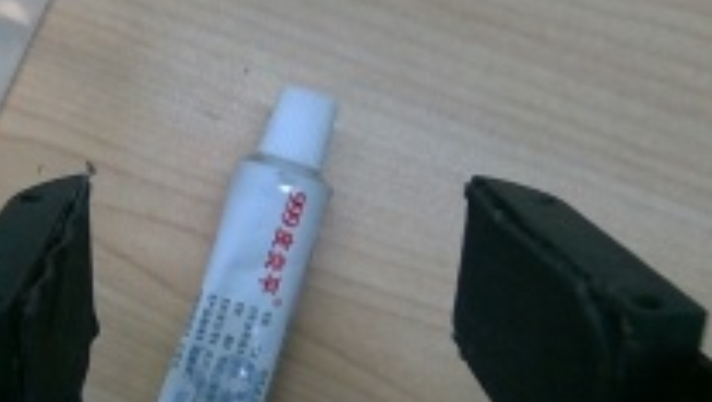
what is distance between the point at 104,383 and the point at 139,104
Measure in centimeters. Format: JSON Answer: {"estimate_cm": 6.6}
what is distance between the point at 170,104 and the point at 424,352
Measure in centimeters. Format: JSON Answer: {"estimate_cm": 8.3}
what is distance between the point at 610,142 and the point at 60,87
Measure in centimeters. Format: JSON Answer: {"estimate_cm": 13.1}
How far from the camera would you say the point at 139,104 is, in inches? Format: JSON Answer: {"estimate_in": 6.8}
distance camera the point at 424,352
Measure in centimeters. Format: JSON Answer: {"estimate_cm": 17.7}
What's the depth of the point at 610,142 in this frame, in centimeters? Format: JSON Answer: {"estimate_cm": 18.7}
